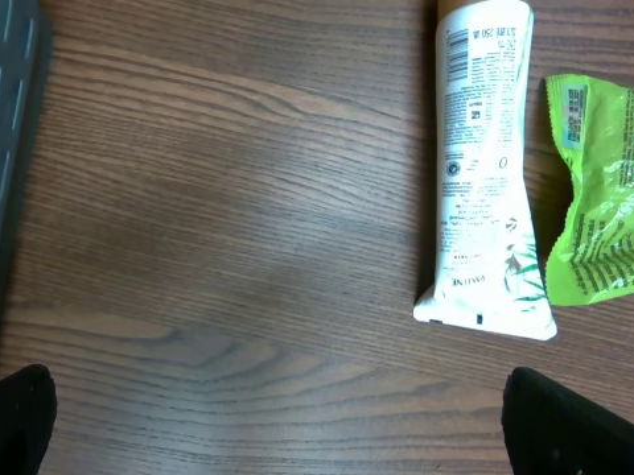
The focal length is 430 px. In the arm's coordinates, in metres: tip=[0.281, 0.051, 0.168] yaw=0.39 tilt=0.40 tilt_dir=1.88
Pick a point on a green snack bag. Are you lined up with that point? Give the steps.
Green snack bag: at (621, 185)
Going straight down, the gripper lands at: (263, 276)
Gap right in the image: about 0.207 m
Gap up in the image: about 0.059 m
Image right, in the arm's axes = (cos(yaw), sin(yaw)) = (cos(0.39), sin(0.39)) = (0.925, 0.380)
Image up, in the arm's axes = (-sin(yaw), cos(yaw)) = (-0.380, 0.925)
Move = gap right * image right + gap up * image up = 0.207 * (0.925, 0.380) + 0.059 * (-0.380, 0.925) = (0.169, 0.133) m
New position = tip + move = (0.281, 0.051) + (0.169, 0.133) = (0.450, 0.184) m
Distance to move = sqrt(0.169^2 + 0.133^2) = 0.215 m
Lined up (within 0.02 m)? 0.215 >= 0.02, so no
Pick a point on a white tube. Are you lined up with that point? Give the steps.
White tube: at (484, 158)
Going straight down, the gripper lands at: (263, 276)
Gap right in the image: about 0.118 m
Gap up in the image: about 0.071 m
Image right, in the arm's axes = (cos(yaw), sin(yaw)) = (cos(0.39), sin(0.39)) = (0.925, 0.380)
Image up, in the arm's axes = (-sin(yaw), cos(yaw)) = (-0.380, 0.925)
Move = gap right * image right + gap up * image up = 0.118 * (0.925, 0.380) + 0.071 * (-0.380, 0.925) = (0.082, 0.111) m
New position = tip + move = (0.281, 0.051) + (0.082, 0.111) = (0.363, 0.162) m
Distance to move = sqrt(0.082^2 + 0.111^2) = 0.138 m
Lined up (within 0.02 m)? 0.138 >= 0.02, so no
